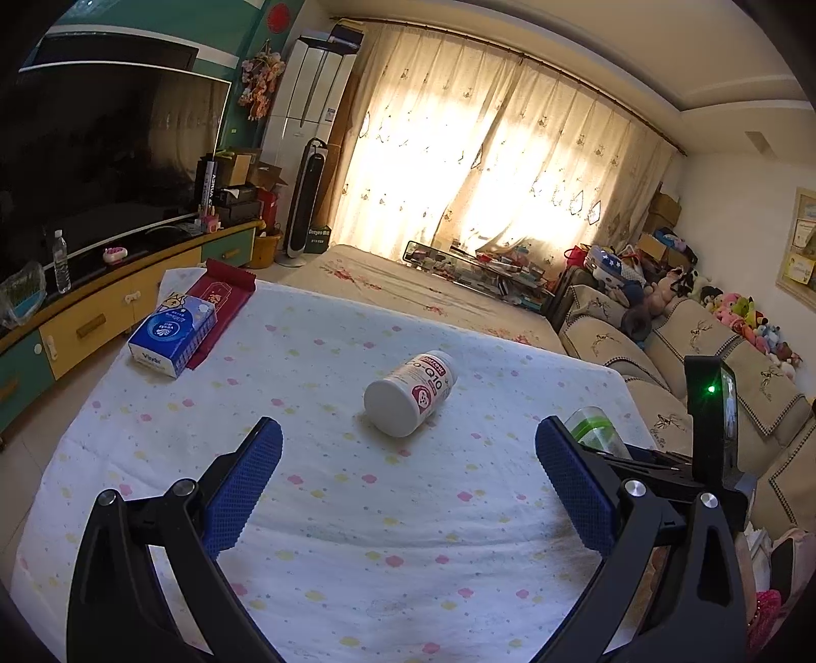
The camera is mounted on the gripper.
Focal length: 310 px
For someone facing the lens head-on, which arm, right or left, could reach the red box at (225, 301) without crossing their body? Right
If you nudge a selection box from the white pill bottle at (411, 393) to the blue tissue pack on this image using arrow keys, do you press right or left? Left
Which is nearer the right edge of the frame, the blue tissue pack or the white pill bottle at (411, 393)? The white pill bottle
